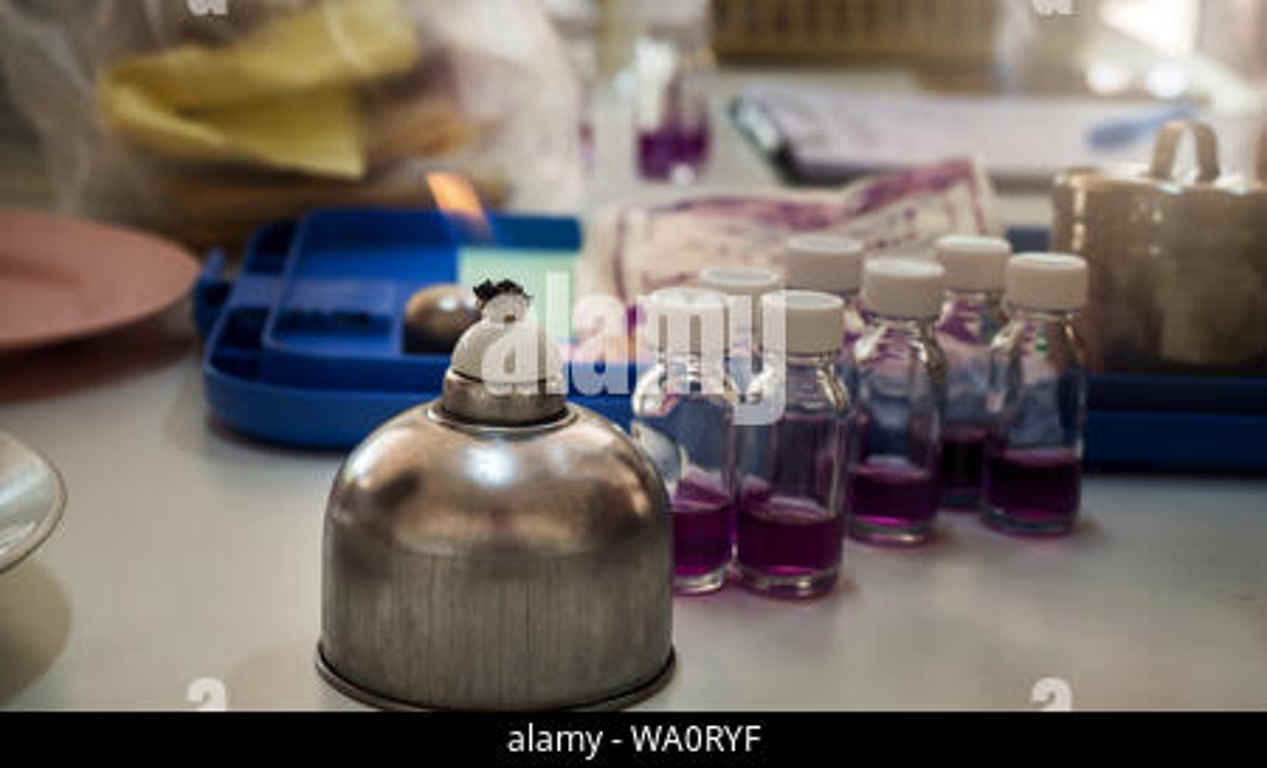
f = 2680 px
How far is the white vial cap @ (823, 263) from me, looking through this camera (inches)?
30.6 inches

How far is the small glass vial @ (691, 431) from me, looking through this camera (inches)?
28.6 inches

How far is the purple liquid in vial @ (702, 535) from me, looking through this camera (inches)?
28.1 inches

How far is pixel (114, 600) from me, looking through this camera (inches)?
27.9 inches

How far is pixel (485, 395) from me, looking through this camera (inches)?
25.1 inches

